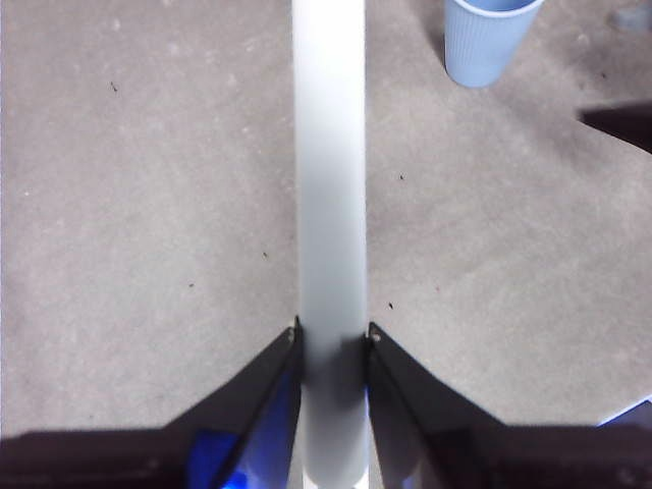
<question>Point <36, 194> is how far from the camera? Tell me briefly.</question>
<answer>475 mm.</answer>
<question>Range to point <616, 385>? Tell me briefly.</question>
<answer>It's 361 mm away.</answer>
<question>Say how much deeper point <91, 61> sits than point <218, 444>. Tell me briefly.</question>
<answer>Close to 457 mm.</answer>
<question>Estimate depth: point <222, 62>. Tell me briefly.</question>
<answer>Looks like 501 mm.</answer>
<question>distance from point <577, 107> to point <91, 61>? Tell me briefly.</question>
<answer>It's about 514 mm.</answer>
